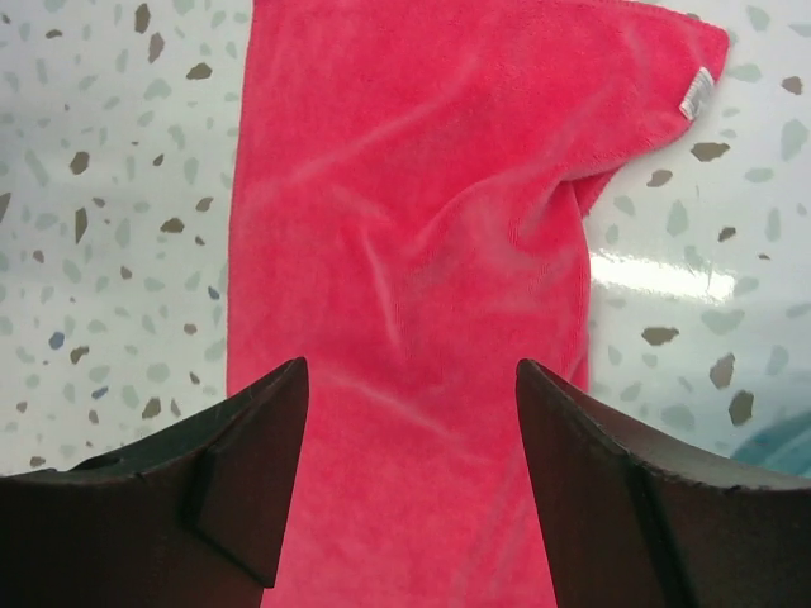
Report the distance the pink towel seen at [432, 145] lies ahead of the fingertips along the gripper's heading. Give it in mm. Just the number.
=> 192
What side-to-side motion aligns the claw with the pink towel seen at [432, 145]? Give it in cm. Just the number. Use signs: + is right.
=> 1.2
